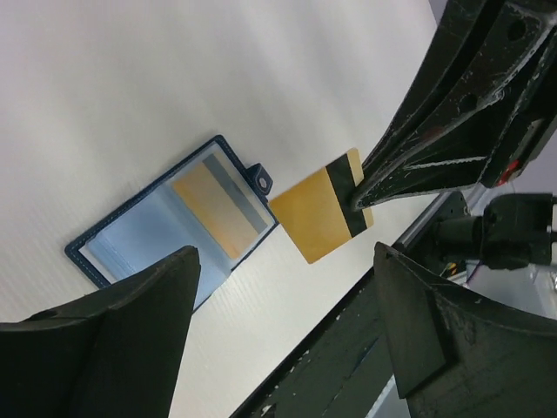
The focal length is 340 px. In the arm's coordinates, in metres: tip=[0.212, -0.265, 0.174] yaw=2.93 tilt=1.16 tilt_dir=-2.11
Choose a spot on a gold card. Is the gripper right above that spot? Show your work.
Gold card: at (312, 211)
Going straight down, the gripper lands at: (169, 261)
Error right in the image ≈ 0.032 m
Error up in the image ≈ 0.024 m
Image right, in the arm's axes = (cos(yaw), sin(yaw)) = (cos(2.93), sin(2.93)) = (-0.978, 0.210)
Image up, in the arm's axes = (-sin(yaw), cos(yaw)) = (-0.210, -0.978)
Move = error right × image right + error up × image up = 0.032 × (-0.978, 0.210) + 0.024 × (-0.210, -0.978) = (-0.036, -0.017) m
Goal = tip + move = (0.212, -0.265) + (-0.036, -0.017) = (0.176, -0.282) m
Length of the move = √((-0.036)² + (-0.017)²) = 0.040 m
Lined up (within 0.02 m)? 0.040 ≥ 0.02, so no
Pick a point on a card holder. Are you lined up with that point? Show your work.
Card holder: at (205, 204)
Going straight down, the gripper lands at: (169, 261)
Error right in the image ≈ 0.026 m
Error up in the image ≈ 0.049 m
Image right, in the arm's axes = (cos(yaw), sin(yaw)) = (cos(2.93), sin(2.93)) = (-0.978, 0.210)
Image up, in the arm's axes = (-sin(yaw), cos(yaw)) = (-0.210, -0.978)
Move = error right × image right + error up × image up = 0.026 × (-0.978, 0.210) + 0.049 × (-0.210, -0.978) = (-0.036, -0.042) m
Goal = tip + move = (0.212, -0.265) + (-0.036, -0.042) = (0.176, -0.307) m
Length of the move = √((-0.036)² + (-0.042)²) = 0.055 m
Lined up (within 0.02 m)? 0.055 ≥ 0.02, so no
